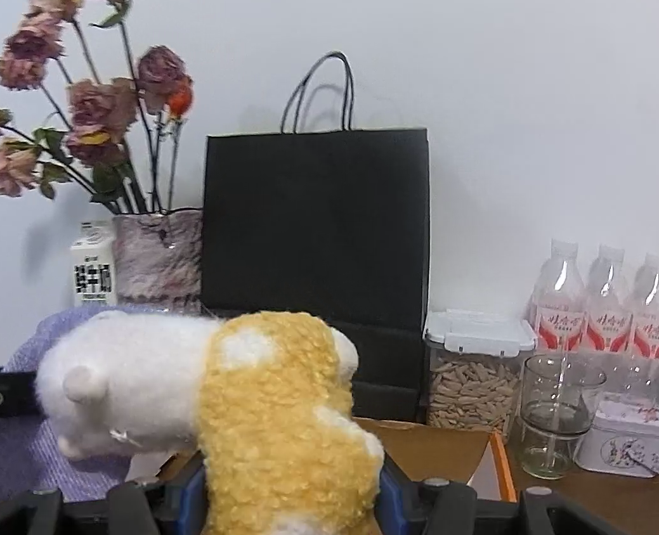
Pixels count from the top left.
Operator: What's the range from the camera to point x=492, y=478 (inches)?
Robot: 12.5 in
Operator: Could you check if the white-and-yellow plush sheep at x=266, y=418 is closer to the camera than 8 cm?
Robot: no
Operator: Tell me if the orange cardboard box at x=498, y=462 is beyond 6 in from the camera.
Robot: yes
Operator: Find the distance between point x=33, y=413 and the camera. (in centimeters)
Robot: 16.1 cm
